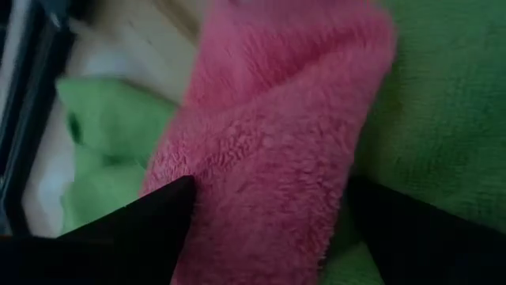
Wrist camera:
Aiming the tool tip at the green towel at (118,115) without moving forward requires 11.7 centimeters to the left and 0.9 centimeters up.
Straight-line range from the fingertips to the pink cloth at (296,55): 5.6 centimeters.
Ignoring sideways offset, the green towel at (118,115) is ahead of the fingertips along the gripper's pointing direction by 9.8 centimeters.
